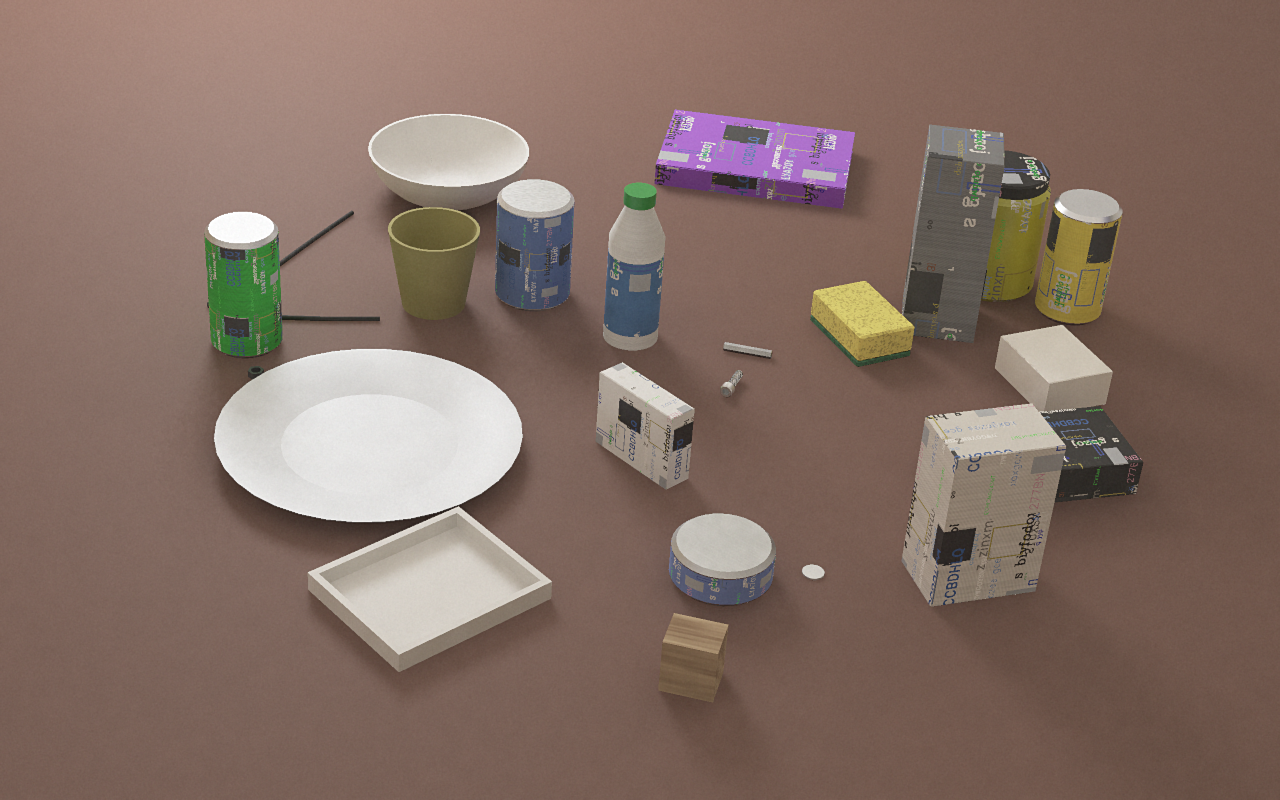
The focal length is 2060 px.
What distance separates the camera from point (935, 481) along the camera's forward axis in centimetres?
162.4

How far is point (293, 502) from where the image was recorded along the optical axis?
170.1 centimetres

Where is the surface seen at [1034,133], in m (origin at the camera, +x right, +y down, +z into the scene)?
(0.462, -0.312, 2.412)

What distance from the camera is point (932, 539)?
64.67 inches

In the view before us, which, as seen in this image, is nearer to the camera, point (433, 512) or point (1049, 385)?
point (433, 512)

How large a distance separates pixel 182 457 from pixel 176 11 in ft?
3.16

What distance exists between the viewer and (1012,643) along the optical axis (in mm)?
1630

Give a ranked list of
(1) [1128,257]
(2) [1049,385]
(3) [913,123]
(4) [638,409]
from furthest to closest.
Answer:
1. (3) [913,123]
2. (1) [1128,257]
3. (2) [1049,385]
4. (4) [638,409]

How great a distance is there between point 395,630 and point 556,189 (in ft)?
1.83

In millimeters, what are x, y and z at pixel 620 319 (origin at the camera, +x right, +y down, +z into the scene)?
(-18, -76, 1943)

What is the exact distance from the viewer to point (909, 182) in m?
2.29

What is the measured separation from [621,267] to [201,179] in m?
0.54

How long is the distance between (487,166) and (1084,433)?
29.39 inches

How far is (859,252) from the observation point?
7.043 feet

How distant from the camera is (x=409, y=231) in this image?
199.5 centimetres

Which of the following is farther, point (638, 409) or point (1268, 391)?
point (1268, 391)

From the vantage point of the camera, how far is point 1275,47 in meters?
2.67

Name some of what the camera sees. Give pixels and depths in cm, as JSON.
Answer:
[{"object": "bottle", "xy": [634, 272], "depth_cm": 191.2}, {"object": "tray", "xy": [429, 587], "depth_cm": 163.9}]
